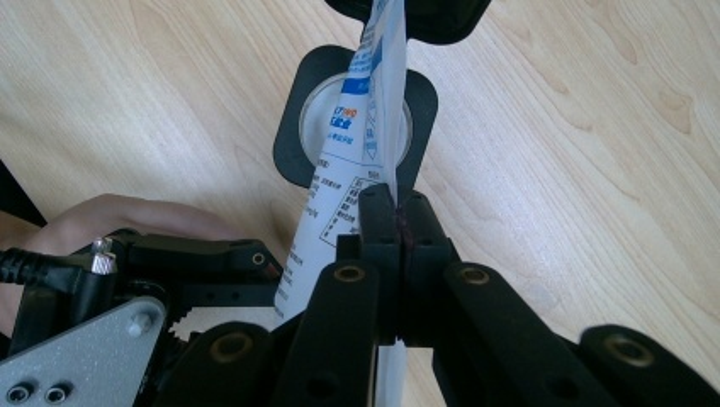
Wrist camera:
point (33, 200) z distance from camera - 25.7 centimetres.
deeper of point (646, 356) and point (145, 68) - Point (145, 68).
how much farther point (697, 56) is than point (484, 340) - 21.9 centimetres.
camera-to-point (221, 214) distance - 26.2 centimetres.
point (447, 87) distance to camera - 26.8 centimetres.
3D distance between point (697, 56) and point (646, 356) - 33.5 centimetres.
Euclidean distance point (145, 68) to point (447, 87) - 21.8 centimetres.
